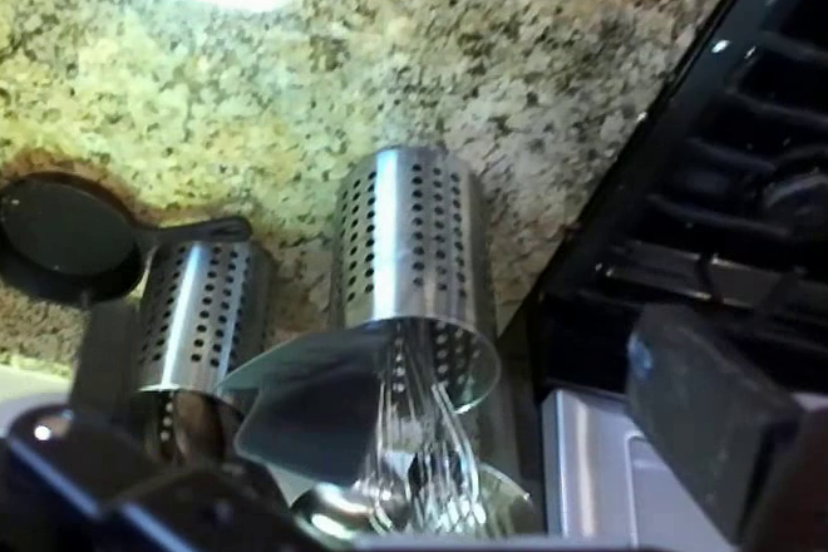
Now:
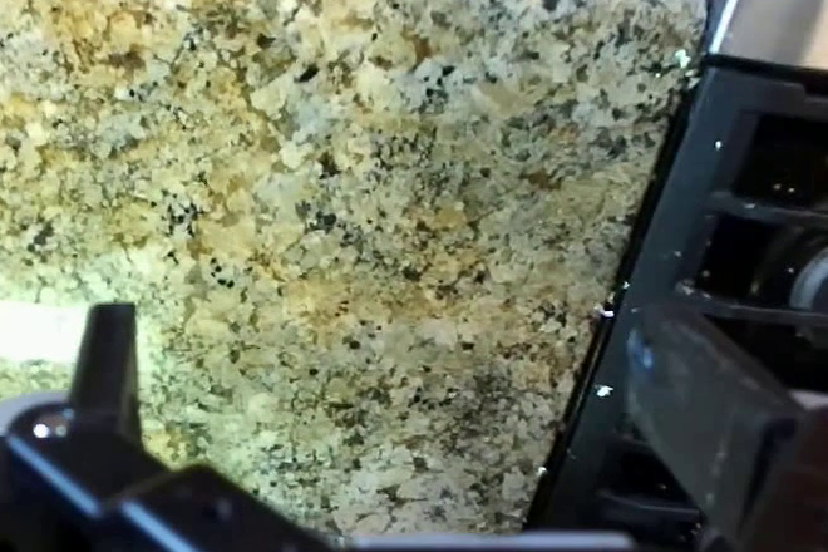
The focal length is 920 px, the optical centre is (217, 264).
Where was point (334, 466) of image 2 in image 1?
[454, 92]
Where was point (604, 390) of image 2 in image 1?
[719, 46]
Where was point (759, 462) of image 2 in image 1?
on the gripper
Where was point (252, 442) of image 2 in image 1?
[385, 62]
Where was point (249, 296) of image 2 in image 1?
out of view
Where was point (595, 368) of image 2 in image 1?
[718, 24]
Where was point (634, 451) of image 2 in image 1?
[731, 106]
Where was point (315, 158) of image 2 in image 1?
out of view
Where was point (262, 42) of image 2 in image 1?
out of view
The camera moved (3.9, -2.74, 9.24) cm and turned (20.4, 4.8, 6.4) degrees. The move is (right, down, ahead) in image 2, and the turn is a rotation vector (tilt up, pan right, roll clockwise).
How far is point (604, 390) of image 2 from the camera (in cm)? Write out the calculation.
Match in image 1: (719, 46)
Lens distortion: small
With the camera's turn undone = (719, 46) rotated by (-20.4, -4.8, -6.4) degrees = (603, 333)
Disparity in y = 333 - 390 = -57 px
Pixels from centre = 333 - 264 = 69 px
Depth = (focal length * move down - pixels from centre * move ahead) / disparity = (920 * (-2.74) - 69 * 9.24) / (-57) = (-2520.8 - 637.56) / (-57) = -3158.36 / (-57) = 55.4 cm
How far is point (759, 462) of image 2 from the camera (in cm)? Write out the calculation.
Match in image 1: it moves with the camera, so can't triangulate
Depth by eye ≈ 12.6 cm
